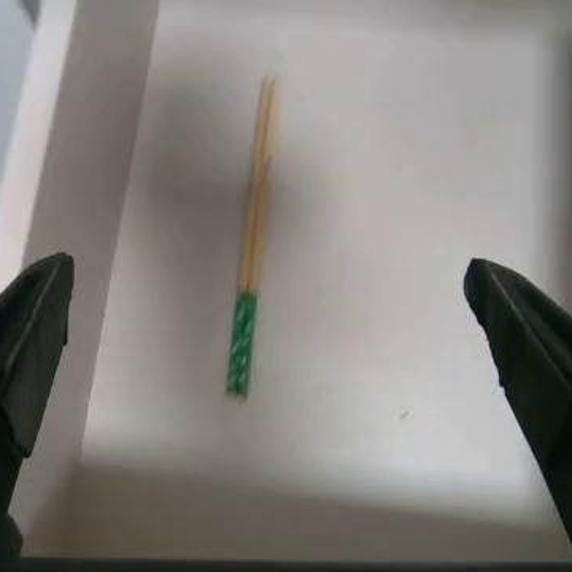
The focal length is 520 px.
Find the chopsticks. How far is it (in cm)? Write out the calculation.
Location: (256, 207)
Edges: (236, 396), (271, 77)
Size in the image = √((271 − 236)² + (396 − 77)²) = 321 px
Actual size ≈ 23.8 cm
Depth = focal length × actual size ÷ size in the image = 520 × 23.8 ÷ 321 = 38.6 cm
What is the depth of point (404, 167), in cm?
37.6
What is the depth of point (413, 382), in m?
0.356
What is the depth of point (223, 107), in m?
0.391
